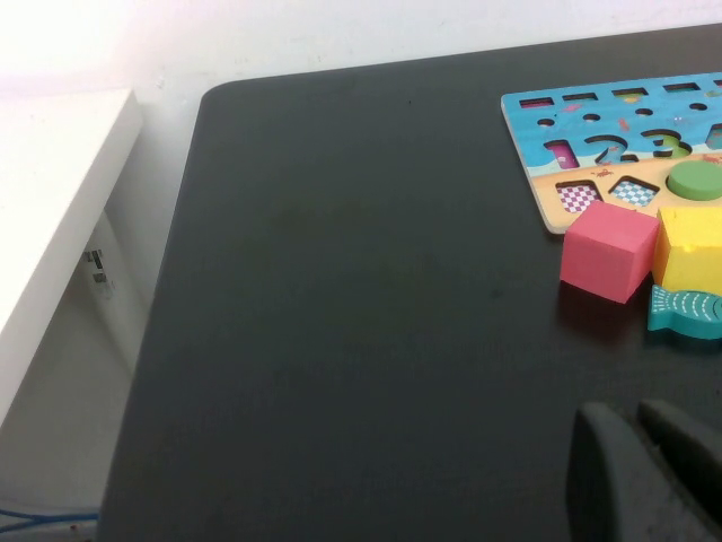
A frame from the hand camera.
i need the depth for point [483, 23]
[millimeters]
Point [483, 23] sits about 651 millimeters away.
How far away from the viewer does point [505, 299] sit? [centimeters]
38.8 centimeters.
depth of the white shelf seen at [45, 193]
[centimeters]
Close to 51.1 centimeters.
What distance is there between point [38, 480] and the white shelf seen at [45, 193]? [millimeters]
Around 585 millimeters, point to point.
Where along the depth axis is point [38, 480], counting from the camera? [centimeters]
Around 94.1 centimeters.
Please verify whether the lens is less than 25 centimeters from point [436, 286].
No.
